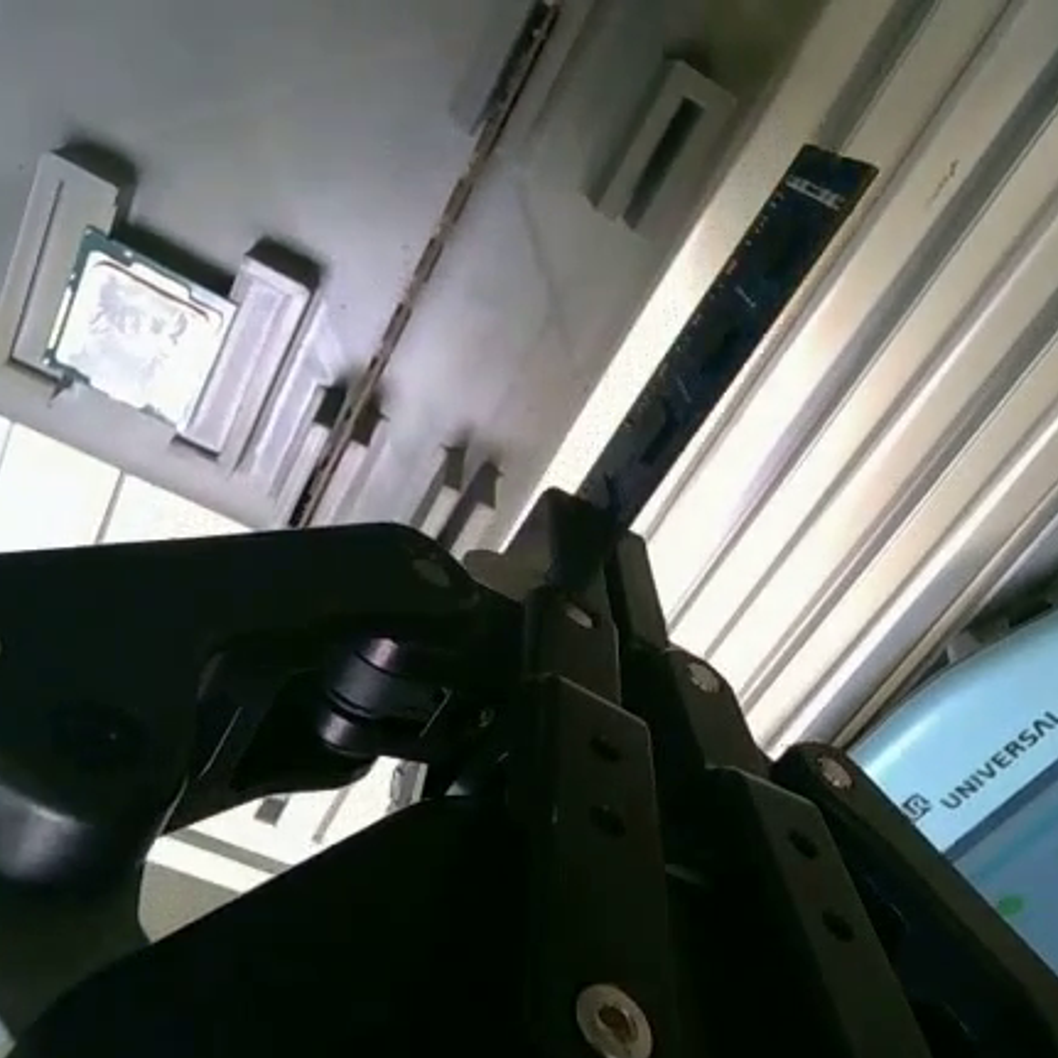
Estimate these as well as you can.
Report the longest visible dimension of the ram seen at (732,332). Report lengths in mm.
approximately 60 millimetres

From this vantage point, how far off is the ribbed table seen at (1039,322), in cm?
approximately 26.1 centimetres

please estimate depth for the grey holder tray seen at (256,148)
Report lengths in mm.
approximately 228 millimetres

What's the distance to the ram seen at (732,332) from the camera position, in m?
approximately 0.140 metres

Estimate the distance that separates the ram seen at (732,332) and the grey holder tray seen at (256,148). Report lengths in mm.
approximately 146 millimetres

